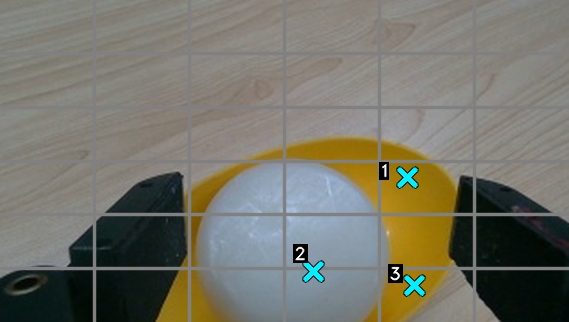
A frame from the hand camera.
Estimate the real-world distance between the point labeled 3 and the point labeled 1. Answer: around 4.3 cm
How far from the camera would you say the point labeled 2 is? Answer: around 11.7 cm
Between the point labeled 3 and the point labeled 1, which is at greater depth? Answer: the point labeled 1
